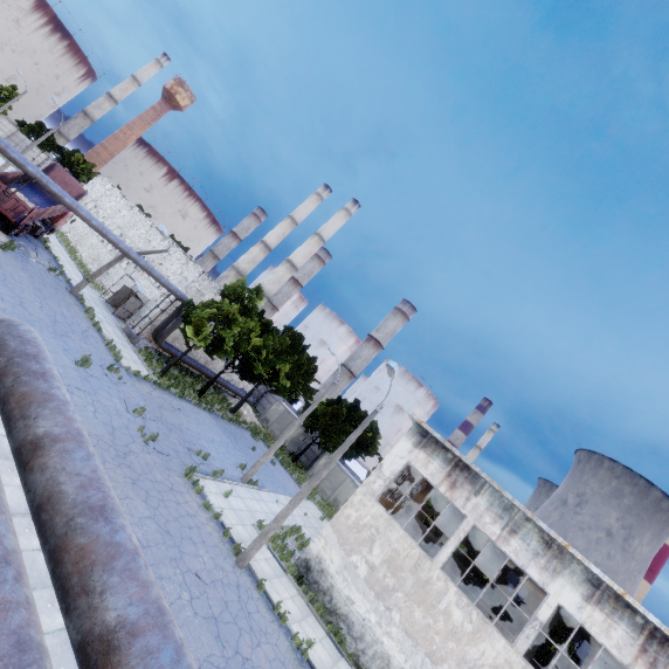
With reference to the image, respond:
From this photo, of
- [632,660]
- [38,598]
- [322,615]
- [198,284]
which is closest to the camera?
[38,598]

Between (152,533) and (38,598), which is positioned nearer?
(38,598)

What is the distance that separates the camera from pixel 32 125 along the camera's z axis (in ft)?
214

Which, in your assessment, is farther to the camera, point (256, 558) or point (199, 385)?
point (199, 385)

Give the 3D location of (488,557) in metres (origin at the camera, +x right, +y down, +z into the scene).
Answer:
(15.12, 21.80, 37.47)

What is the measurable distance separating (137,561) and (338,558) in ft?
60.8

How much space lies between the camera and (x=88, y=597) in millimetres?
2751

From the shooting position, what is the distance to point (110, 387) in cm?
1998

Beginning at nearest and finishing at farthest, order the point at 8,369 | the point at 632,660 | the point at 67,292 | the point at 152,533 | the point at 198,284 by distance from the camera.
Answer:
1. the point at 8,369
2. the point at 152,533
3. the point at 632,660
4. the point at 67,292
5. the point at 198,284

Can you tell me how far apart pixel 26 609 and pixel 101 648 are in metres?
0.74

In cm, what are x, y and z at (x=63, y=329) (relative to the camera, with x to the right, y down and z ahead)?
(-1519, -35, 2129)

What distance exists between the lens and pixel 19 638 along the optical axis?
198 centimetres

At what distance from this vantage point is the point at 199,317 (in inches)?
1073

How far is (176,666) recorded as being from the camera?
2.58m

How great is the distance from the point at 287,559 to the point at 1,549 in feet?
66.6

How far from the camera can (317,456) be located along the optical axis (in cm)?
4501

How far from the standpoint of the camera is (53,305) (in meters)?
22.9

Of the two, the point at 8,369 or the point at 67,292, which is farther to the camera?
the point at 67,292

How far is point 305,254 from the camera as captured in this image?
57.0 meters

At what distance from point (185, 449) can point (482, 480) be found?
15.8 meters

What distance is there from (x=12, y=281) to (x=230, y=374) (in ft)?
80.1

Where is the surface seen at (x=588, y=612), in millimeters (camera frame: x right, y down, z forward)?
(10319, 11225, 15485)

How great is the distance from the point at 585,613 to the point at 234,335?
25797 millimetres
